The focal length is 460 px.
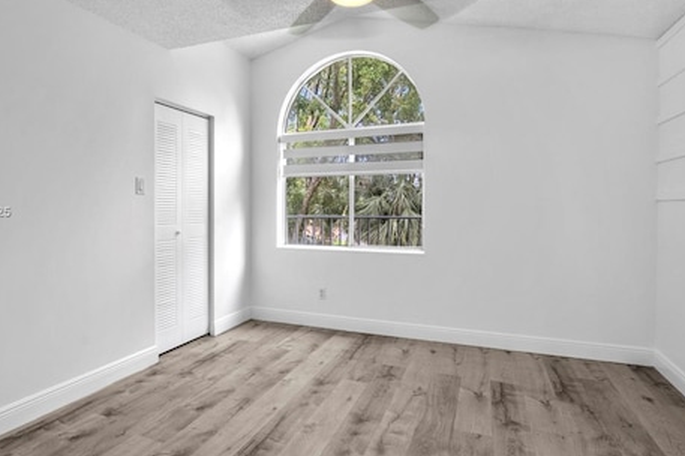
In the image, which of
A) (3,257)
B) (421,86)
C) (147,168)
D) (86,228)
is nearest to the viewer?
(3,257)

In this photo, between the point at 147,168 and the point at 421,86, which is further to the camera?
the point at 421,86

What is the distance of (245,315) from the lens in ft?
15.5

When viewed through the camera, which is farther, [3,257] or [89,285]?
[89,285]

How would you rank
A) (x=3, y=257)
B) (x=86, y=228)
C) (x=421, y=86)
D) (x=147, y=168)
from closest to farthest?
(x=3, y=257) < (x=86, y=228) < (x=147, y=168) < (x=421, y=86)

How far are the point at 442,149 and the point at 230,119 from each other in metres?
2.02

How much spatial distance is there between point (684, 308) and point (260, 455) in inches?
113

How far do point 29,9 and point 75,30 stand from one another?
31 cm

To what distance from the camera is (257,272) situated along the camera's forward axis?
15.7 feet

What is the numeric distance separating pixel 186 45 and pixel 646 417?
12.8 feet

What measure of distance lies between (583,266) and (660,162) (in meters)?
0.92

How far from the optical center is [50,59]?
2517 mm

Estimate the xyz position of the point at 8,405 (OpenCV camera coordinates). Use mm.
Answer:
(-1805, 959, 2344)

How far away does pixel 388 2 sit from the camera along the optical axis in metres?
2.57

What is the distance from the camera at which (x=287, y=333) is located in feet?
14.2

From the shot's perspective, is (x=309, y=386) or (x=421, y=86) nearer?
(x=309, y=386)

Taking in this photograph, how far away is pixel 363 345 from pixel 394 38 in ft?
9.15

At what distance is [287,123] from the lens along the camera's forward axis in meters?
4.77

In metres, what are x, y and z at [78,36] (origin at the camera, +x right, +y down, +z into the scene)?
(-1.65, -1.20, 2.69)

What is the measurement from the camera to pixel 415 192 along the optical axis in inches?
173

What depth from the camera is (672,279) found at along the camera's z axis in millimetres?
3414

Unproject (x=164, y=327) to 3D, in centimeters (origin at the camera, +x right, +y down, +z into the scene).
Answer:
(-146, 81, 364)

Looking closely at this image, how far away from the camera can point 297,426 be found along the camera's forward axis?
2542 millimetres
